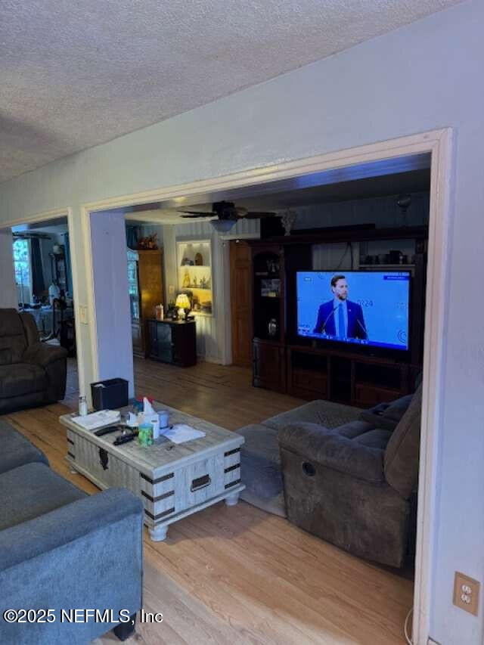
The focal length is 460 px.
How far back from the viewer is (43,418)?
4.54m

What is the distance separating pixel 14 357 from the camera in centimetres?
510

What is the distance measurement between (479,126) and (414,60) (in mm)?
359

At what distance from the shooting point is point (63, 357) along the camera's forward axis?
495 centimetres

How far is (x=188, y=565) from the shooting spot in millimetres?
2348

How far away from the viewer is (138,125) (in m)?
2.81

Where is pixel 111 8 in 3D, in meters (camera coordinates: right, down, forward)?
(-0.42, -1.02, 1.49)

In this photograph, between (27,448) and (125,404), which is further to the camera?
(125,404)

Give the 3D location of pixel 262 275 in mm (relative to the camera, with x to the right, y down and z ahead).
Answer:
(247, -577, 5637)

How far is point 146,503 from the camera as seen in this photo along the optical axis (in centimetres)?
252

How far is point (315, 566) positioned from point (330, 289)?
311 centimetres

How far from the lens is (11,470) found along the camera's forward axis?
243 cm

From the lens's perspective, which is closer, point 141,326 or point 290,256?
point 290,256

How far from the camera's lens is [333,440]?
8.04 ft

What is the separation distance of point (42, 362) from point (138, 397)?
111cm

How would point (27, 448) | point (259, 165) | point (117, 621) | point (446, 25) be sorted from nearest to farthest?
point (446, 25), point (117, 621), point (259, 165), point (27, 448)

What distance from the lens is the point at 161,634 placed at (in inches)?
75.7

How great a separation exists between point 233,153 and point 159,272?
561 cm

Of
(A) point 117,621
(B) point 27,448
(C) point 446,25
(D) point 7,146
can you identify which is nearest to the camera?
(C) point 446,25

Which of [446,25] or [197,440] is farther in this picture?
[197,440]

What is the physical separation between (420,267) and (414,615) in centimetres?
300

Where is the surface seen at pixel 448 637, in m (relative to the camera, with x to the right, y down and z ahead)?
(0.78, 1.19, 1.72)

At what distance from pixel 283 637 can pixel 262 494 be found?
1.11 meters
